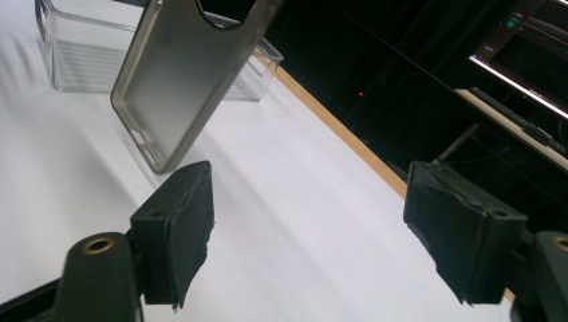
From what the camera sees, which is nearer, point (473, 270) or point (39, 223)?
point (473, 270)

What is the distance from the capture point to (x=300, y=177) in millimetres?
343

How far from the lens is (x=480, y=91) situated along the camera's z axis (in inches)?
51.06

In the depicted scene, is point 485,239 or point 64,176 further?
point 64,176

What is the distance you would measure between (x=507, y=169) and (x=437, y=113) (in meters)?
0.502

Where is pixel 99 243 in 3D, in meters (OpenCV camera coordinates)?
(-0.040, 0.018, 0.063)

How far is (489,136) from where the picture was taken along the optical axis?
1.493 metres

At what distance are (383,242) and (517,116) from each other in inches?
52.62

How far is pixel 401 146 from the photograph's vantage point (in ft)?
6.603

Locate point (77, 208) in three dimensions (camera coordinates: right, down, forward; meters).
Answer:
(-0.140, 0.032, 0.196)

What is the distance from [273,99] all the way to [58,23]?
28.4cm

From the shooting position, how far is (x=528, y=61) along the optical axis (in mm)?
1265

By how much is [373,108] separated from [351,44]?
67.9 cm

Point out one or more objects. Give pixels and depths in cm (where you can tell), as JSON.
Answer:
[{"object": "phone case", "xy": [180, 81], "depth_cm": 19.6}, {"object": "clear box", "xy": [74, 61]}]

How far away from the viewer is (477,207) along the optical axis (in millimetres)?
71

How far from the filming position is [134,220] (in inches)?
2.52

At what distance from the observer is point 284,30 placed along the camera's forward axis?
1.552 meters

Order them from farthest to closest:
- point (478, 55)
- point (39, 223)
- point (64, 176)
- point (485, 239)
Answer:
point (478, 55) > point (64, 176) > point (39, 223) > point (485, 239)
